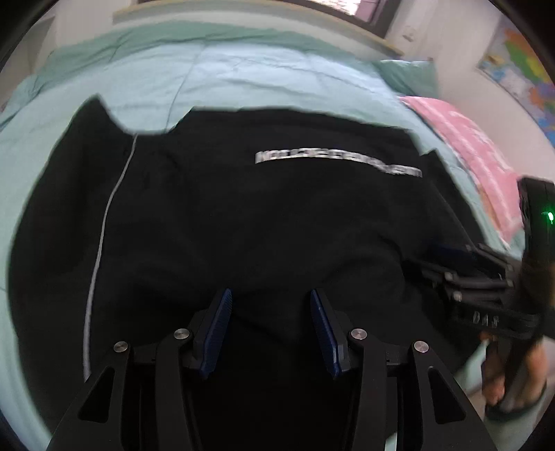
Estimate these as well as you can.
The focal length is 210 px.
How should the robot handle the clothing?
Grip it gently, without pulling hard
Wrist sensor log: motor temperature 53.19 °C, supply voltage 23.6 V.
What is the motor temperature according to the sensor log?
The motor temperature is 53.19 °C.
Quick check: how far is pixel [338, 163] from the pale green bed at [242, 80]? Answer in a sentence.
Between pixel [338, 163] and the pale green bed at [242, 80], the distance is 0.366 m.
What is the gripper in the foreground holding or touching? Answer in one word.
Garment
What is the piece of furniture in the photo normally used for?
Sleeping or resting
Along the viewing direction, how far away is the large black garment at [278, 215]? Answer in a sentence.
The large black garment at [278, 215] lies at roughly 0.131 m from the camera.
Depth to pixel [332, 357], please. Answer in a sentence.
Pixel [332, 357] has a depth from the camera of 0.065 m.
